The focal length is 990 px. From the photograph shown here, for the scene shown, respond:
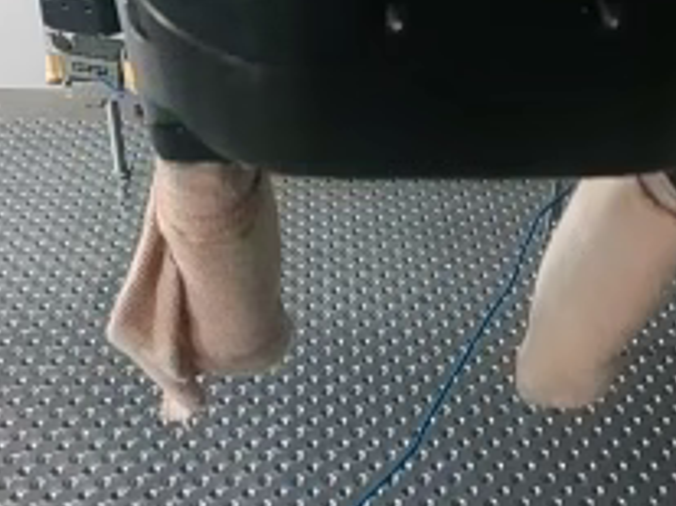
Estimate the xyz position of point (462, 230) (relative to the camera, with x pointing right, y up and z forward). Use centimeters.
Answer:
(10.7, 2.0, 85.0)

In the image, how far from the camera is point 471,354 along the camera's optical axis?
0.722 m

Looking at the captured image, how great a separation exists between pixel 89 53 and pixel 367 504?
398 mm

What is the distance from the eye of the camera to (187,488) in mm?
616

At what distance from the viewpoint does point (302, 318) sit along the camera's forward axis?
751 mm

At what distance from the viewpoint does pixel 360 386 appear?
0.692 metres

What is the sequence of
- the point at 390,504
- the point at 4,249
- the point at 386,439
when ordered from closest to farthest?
the point at 390,504
the point at 386,439
the point at 4,249

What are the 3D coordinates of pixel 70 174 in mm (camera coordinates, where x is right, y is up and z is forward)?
(-241, 71, 901)

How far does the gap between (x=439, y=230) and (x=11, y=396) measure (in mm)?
372

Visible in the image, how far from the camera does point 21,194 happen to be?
873 millimetres

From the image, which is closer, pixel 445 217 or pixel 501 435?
pixel 501 435

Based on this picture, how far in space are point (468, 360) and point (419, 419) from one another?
7.2 cm

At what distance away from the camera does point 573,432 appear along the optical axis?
0.661m

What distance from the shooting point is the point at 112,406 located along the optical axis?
67.2 cm

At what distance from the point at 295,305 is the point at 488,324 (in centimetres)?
14.8

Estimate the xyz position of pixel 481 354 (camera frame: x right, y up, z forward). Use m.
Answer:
(0.105, -0.074, 0.722)

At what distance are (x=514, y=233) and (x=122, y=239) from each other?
0.331 meters

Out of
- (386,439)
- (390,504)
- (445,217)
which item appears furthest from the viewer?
(445,217)

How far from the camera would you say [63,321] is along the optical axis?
2.431 feet

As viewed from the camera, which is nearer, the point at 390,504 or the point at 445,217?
the point at 390,504

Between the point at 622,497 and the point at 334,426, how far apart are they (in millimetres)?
190

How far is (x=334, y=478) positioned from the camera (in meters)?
0.626
